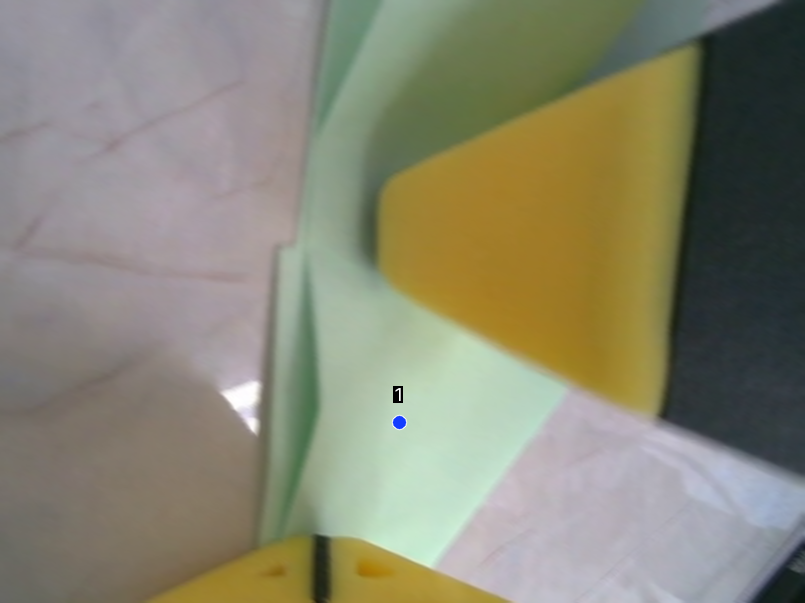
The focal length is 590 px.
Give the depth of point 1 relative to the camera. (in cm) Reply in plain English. The camera is 9.9 centimetres from point 1.
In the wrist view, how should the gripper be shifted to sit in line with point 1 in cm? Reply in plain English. Just 1.3 centimetres right and 1.8 centimetres up.
